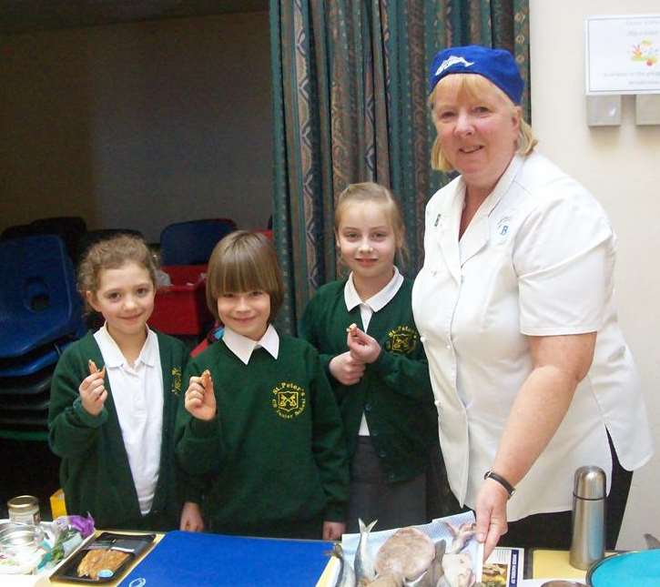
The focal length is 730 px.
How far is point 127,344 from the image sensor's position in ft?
5.45

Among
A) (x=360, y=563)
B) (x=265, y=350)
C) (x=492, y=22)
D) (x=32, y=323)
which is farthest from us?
(x=32, y=323)

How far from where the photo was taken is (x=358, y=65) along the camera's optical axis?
203cm

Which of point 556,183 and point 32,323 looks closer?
point 556,183

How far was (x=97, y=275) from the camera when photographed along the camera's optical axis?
1.65 m

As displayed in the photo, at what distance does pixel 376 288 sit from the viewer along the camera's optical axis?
1738mm

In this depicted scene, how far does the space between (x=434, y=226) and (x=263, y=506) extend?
2.29 ft

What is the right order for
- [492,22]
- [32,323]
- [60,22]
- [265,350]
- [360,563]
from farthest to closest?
[60,22]
[32,323]
[492,22]
[265,350]
[360,563]

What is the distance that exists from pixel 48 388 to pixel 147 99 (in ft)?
10.9

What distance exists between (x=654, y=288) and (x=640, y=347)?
0.52 ft

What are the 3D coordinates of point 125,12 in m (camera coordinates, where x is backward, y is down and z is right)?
(-5.14, -1.98, -1.44)

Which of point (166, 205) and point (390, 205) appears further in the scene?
point (166, 205)

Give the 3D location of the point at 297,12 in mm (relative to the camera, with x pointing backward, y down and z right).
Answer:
(-2035, -782, -91)

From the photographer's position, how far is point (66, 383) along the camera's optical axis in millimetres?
1588

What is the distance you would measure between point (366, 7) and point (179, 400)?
1183 millimetres

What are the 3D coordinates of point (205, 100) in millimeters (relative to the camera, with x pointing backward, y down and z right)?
(-5551, -1463, -946)

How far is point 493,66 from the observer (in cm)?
126

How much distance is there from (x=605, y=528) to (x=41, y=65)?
5.74 meters

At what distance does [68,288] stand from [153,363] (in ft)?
5.32

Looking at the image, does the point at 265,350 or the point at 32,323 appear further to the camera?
the point at 32,323

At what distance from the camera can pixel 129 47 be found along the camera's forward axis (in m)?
5.62

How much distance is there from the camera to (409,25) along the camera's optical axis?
6.54 ft

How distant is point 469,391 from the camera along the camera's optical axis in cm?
137
